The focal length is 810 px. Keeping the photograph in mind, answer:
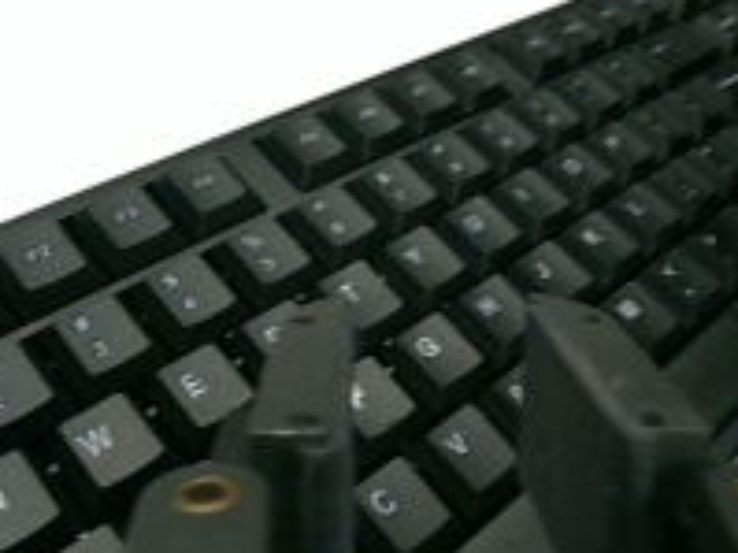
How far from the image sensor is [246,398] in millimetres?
144

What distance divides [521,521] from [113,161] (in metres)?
0.133

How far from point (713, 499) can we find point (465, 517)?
0.265 ft

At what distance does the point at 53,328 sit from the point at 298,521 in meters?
0.088

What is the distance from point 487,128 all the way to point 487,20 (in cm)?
9.2

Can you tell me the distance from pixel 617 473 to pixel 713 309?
133 mm

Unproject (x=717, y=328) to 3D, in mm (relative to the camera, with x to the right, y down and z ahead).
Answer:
(80, 12, 183)

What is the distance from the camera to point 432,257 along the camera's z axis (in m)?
0.175

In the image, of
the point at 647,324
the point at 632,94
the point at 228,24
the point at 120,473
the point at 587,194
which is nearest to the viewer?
the point at 120,473

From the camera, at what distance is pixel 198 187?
173 millimetres

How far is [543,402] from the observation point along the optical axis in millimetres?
95

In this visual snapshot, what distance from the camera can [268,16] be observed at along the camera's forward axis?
25.8 centimetres

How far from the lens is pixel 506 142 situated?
0.672 ft

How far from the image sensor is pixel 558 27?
244mm

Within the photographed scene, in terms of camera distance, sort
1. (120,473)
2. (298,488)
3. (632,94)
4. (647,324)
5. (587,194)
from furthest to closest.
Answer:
(632,94)
(587,194)
(647,324)
(120,473)
(298,488)

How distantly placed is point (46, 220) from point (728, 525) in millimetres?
137

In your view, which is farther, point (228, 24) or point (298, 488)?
point (228, 24)

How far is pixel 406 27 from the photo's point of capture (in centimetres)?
27.0

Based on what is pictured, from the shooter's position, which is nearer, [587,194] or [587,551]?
[587,551]

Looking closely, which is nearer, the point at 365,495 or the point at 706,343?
the point at 365,495

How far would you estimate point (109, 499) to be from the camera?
0.424 feet

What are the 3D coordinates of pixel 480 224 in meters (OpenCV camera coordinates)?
(0.025, -0.012, 0.185)

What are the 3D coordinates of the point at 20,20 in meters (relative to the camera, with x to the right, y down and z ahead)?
(-0.099, -0.073, 0.233)
